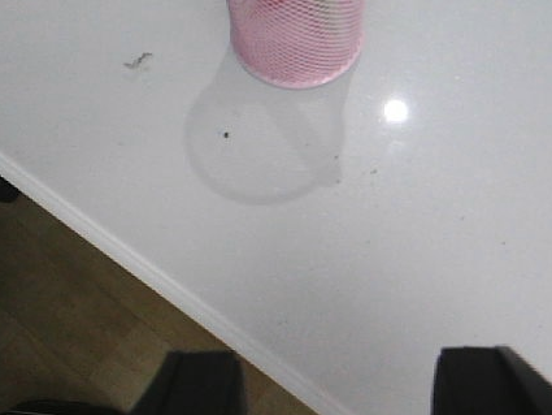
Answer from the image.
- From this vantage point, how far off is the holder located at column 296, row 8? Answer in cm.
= 32.5
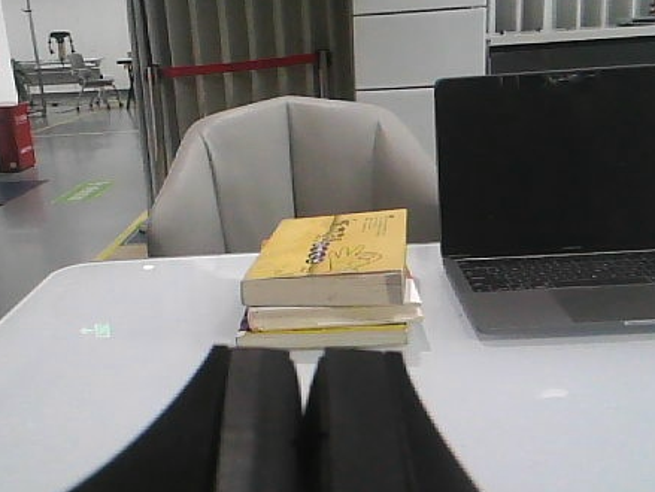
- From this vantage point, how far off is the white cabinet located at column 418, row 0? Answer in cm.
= 302.7
